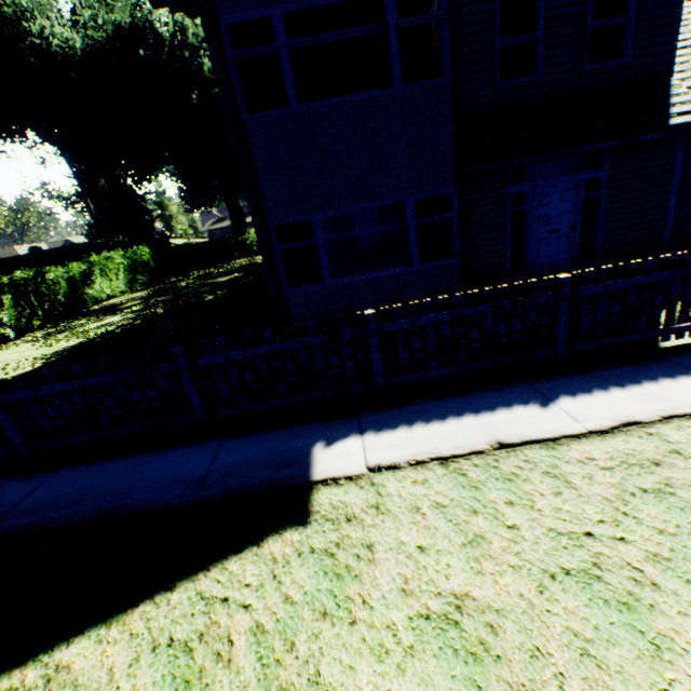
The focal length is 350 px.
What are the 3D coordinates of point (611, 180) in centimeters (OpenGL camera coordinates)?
(667, 413, -866)

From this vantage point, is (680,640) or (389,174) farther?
(389,174)

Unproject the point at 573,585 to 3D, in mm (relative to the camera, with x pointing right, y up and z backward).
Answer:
(1456, -1532, -2203)

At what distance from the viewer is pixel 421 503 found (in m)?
2.99

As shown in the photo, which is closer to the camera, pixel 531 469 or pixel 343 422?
pixel 531 469

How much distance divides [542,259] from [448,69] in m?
5.21

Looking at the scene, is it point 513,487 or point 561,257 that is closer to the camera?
point 513,487

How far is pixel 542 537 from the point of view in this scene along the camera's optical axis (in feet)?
8.30

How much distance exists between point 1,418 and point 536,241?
1123 cm

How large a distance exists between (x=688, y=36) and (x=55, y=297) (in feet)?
79.4

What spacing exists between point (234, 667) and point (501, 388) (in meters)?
3.83

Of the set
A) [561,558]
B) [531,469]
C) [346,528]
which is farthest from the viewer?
[531,469]

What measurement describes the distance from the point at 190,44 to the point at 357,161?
3676 cm

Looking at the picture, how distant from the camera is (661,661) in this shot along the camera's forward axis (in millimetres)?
1808

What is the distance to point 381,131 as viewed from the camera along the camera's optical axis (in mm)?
6977

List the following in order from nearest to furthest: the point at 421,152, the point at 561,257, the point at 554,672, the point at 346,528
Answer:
the point at 554,672 → the point at 346,528 → the point at 421,152 → the point at 561,257

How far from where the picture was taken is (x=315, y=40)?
643cm

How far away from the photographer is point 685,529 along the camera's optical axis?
2406mm

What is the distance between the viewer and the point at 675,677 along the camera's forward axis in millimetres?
1744

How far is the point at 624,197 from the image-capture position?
8.82 m

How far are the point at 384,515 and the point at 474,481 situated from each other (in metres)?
0.88

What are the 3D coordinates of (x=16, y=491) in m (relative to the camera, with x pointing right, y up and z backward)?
(-3.98, -1.77, -4.19)

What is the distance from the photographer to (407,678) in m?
1.92
